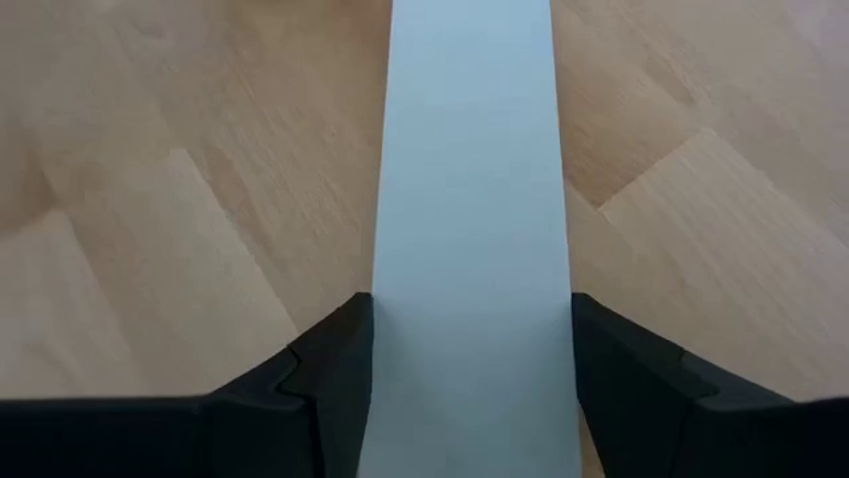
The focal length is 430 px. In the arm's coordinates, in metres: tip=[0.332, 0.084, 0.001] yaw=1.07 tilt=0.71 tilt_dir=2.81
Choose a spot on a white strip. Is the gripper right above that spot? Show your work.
White strip: pixel (472, 418)
Where the gripper would land: (466, 313)
Error right in the image ≈ 0.001 m
Error up in the image ≈ -0.025 m
Image right, in the arm's axes = (cos(yaw), sin(yaw)) = (cos(1.07), sin(1.07)) = (0.480, 0.877)
Image up, in the arm's axes = (-sin(yaw), cos(yaw)) = (-0.877, 0.480)
Move = error right × image right + error up × image up = 0.001 × (0.480, 0.877) + (-0.025) × (-0.877, 0.480) = (0.022, -0.011) m
Target = tip + move = (0.332, 0.084) + (0.022, -0.011) = (0.354, 0.073) m
Length of the move = √(0.022² + (-0.011)²) = 0.025 m
Lined up (within 0.02 m)? 0.025 ≥ 0.02, so no
